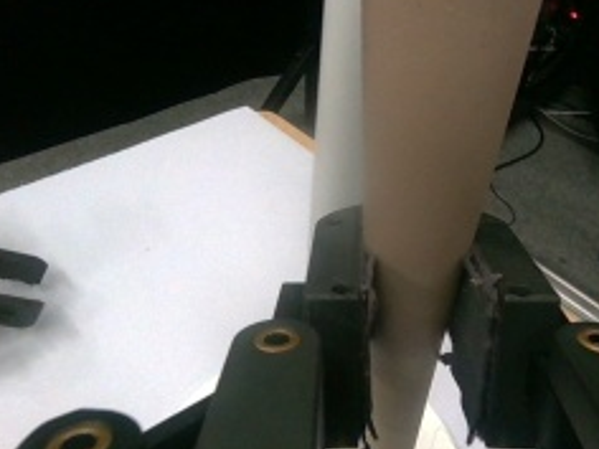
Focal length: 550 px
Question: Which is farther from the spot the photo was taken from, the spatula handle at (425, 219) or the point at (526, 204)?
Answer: the point at (526, 204)

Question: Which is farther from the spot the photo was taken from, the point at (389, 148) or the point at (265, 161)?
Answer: the point at (265, 161)

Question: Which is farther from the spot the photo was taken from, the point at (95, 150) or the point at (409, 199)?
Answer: the point at (95, 150)

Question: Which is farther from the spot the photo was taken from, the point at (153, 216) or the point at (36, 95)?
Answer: the point at (36, 95)

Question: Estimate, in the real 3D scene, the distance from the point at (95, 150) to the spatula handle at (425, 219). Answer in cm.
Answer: 152.7 centimeters

